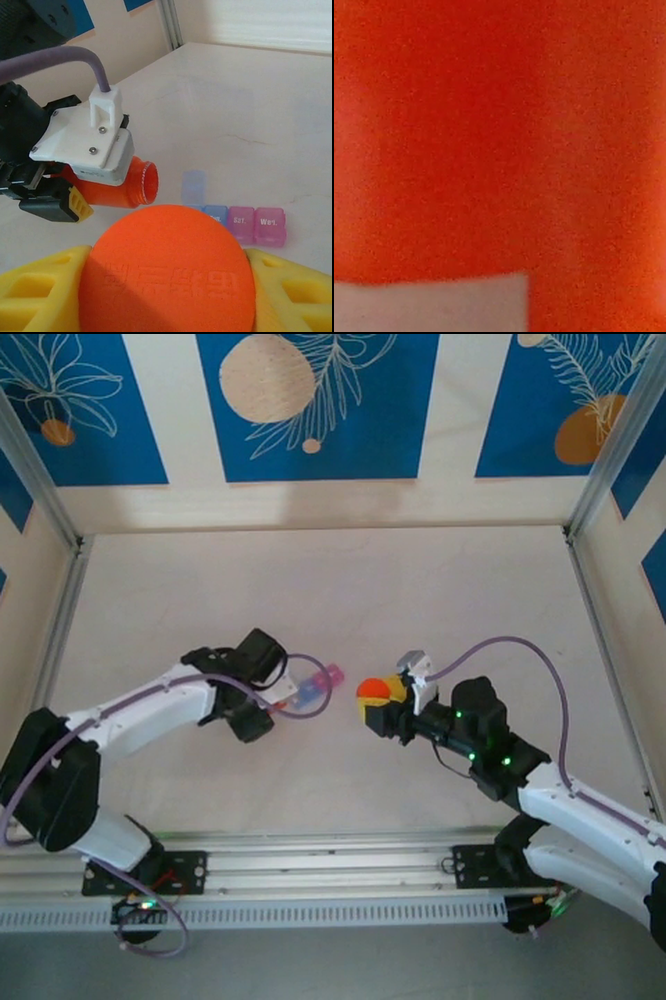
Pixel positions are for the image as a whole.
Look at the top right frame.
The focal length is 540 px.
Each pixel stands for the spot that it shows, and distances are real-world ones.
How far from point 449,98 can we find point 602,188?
0.017 metres

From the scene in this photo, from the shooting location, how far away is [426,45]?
42mm

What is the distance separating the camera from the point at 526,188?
4.8cm

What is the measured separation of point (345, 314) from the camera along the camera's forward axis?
4.8 cm

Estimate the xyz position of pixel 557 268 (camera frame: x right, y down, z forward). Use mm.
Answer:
(5, 9, 51)

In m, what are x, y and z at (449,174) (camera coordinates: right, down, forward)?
(-0.004, 0.001, 0.046)

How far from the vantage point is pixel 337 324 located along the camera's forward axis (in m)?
0.048

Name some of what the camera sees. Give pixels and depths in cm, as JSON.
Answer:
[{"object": "orange bottle", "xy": [423, 102], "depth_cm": 4.4}]

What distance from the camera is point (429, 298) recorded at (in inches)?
1.89

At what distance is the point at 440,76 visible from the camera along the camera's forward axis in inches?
1.70

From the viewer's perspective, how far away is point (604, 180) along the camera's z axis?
0.166 ft

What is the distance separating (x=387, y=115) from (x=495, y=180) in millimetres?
11

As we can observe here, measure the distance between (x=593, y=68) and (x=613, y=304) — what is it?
0.075 ft

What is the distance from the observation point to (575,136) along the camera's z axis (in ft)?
0.158
